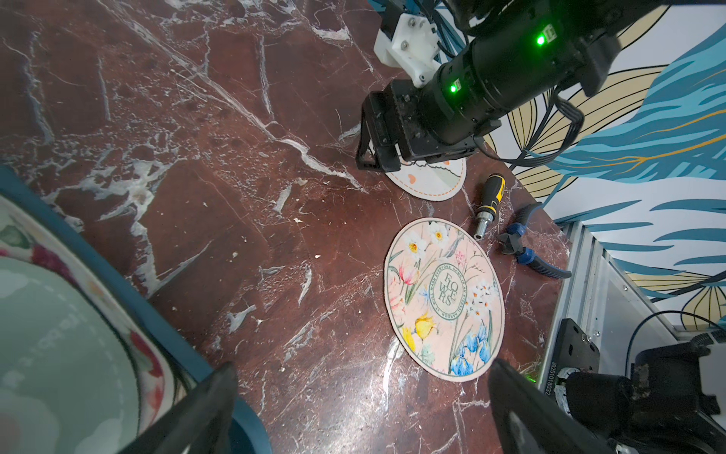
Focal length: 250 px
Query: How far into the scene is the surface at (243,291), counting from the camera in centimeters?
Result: 22.1 cm
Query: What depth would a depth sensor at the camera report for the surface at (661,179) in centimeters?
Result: 40.3 cm
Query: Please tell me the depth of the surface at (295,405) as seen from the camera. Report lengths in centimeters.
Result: 20.9 cm
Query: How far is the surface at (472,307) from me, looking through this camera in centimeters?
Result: 31.7 cm
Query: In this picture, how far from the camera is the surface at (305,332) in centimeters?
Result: 23.0 cm
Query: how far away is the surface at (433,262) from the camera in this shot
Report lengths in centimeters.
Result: 31.4 cm
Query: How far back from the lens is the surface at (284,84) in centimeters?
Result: 31.2 cm
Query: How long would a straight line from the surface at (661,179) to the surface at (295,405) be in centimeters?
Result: 60.1 cm
